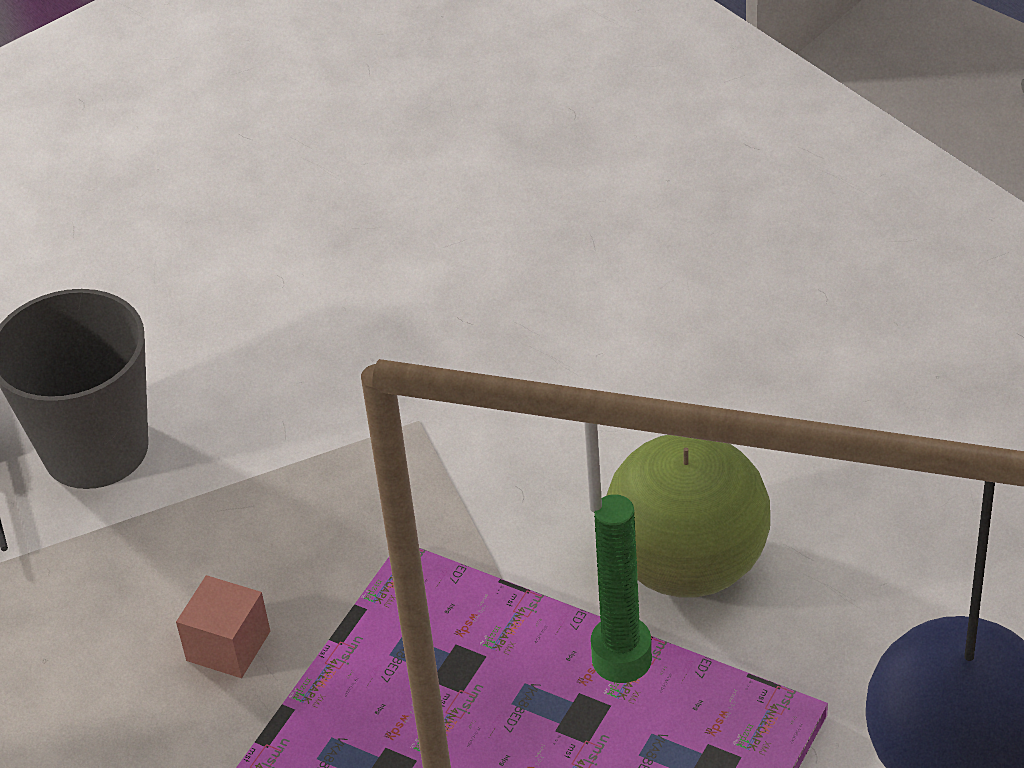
I'm trying to figure out how much farther back the block at 223,626 is than the bolt at 618,596. Any idea?
A: 0.881 metres B: 3.068 metres C: 0.472 metres D: 1.644 metres
-> C
How far is it from the cup at 74,361 over to the block at 223,626?
A: 0.208 metres B: 0.339 metres C: 0.128 metres D: 0.079 metres
-> A
Camera-to-cup at 74,361 range?
A: 0.856 metres B: 1.308 metres
-> B
the depth at the point at 381,567?
A: 1.226 metres B: 0.712 metres
-> A
